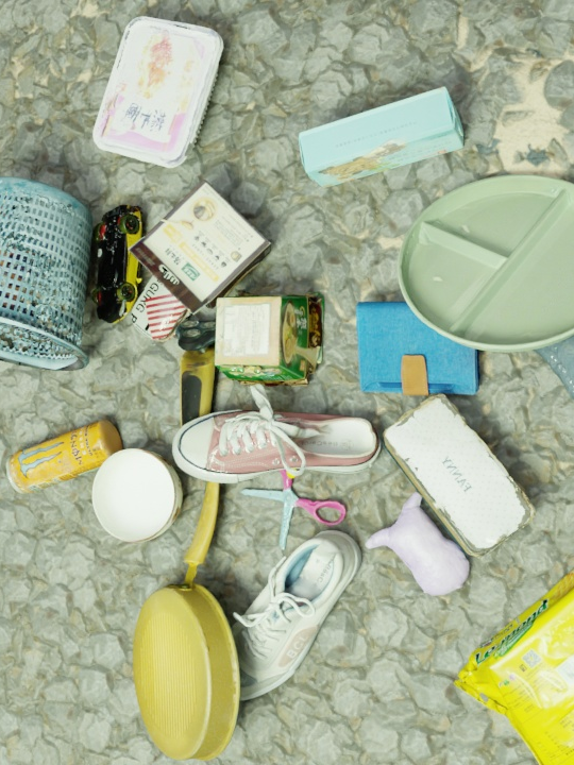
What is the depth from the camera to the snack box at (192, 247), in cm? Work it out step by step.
Edges: (162, 284), (239, 213)
True size parallel to the image plane ≈ 12.4 cm
Size in the image = √((239 - 162)² + (284 - 213)²) = 105 px
Focal length ≈ 980 px
Distance = focal length × true size / size in the image = 980 × 12.4 / 105 = 115.7 cm
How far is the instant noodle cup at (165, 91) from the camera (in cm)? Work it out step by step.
Edges: (179, 21), (137, 160)
True size parallel to the image plane ≈ 18.2 cm
Size in the image = √((179 - 137)² + (160 - 21)²) = 145 px
Distance = focal length × true size / size in the image = 980 × 18.2 / 145 = 123.0 cm
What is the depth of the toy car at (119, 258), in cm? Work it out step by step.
Edges: (119, 205), (115, 322)
True size parallel to the image plane ≈ 14.9 cm
Size in the image = √((119 - 115)² + (322 - 205)²) = 117 px
Distance = focal length × true size / size in the image = 980 × 14.9 / 117 = 124.8 cm
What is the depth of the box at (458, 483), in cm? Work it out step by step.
Edges: (409, 410), (506, 539)
True size parallel to the image plane ≈ 17.4 cm
Size in the image = √((506 - 409)² + (539 - 410)²) = 161 px
Distance = focal length × true size / size in the image = 980 × 17.4 / 161 = 105.9 cm
